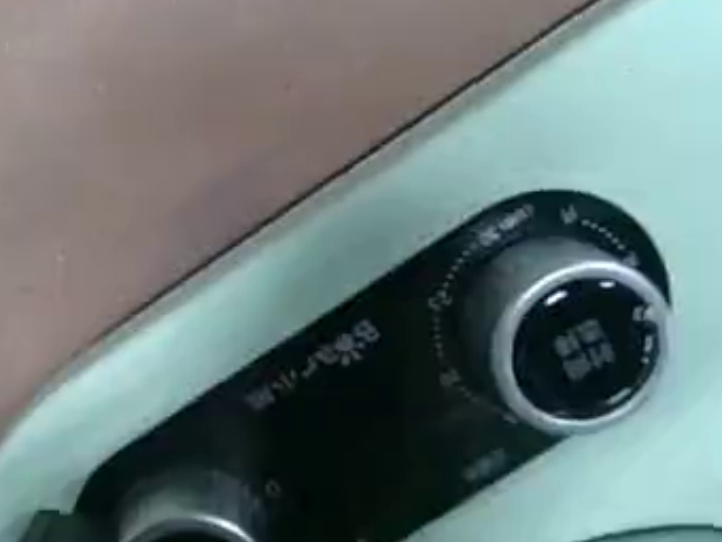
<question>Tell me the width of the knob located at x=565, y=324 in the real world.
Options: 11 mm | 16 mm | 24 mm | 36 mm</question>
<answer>36 mm</answer>
